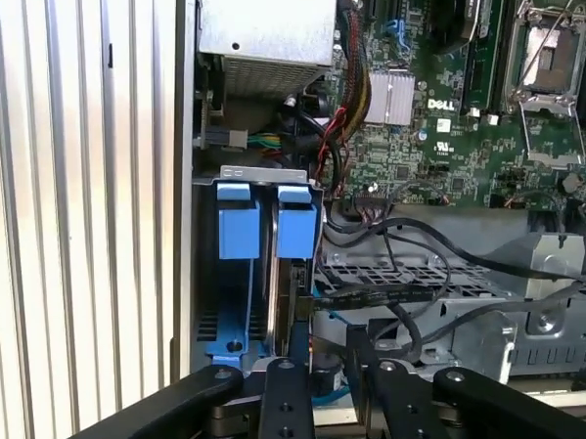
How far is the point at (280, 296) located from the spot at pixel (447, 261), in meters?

roughly 0.227 meters

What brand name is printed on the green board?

Dell

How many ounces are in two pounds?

32 ounces

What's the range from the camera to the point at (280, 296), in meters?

That's 0.214 meters.

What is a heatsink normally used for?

It draws heat away from electronic chips to keep them cool.

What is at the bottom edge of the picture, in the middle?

It is the black gripper, with its fingers reaching into the computer case.

